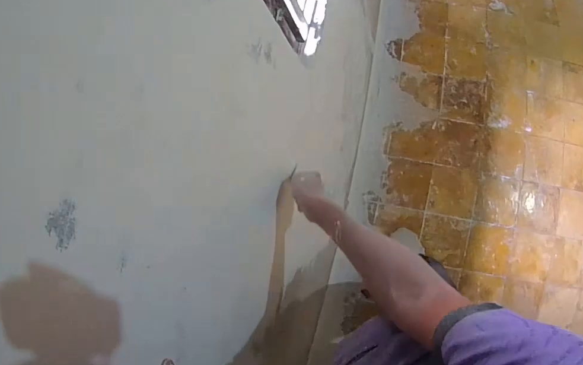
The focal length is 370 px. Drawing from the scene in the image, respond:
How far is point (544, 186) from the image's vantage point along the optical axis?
1.25 m

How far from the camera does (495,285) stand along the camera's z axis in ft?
4.20

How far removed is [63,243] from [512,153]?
5.048 ft

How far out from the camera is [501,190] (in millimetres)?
1311

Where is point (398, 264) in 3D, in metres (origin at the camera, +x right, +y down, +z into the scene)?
(0.132, 0.101, 0.430)

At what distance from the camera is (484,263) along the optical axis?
130.8 centimetres

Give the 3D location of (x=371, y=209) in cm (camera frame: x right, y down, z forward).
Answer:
(32.8, 11.0, 146.5)

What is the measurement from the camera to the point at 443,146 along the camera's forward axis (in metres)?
1.42

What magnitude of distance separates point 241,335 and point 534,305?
1.27 metres

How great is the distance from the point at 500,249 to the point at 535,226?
182mm

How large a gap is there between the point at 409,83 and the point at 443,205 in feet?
1.76

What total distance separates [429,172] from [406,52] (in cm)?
54.7

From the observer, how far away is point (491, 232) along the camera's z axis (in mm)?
1306

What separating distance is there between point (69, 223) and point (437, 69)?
1.57m

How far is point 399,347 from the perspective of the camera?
427 millimetres

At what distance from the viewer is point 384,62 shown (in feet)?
5.00

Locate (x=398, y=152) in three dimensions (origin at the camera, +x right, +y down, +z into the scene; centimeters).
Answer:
(44.3, -12.2, 146.6)

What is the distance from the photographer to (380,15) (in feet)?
5.09
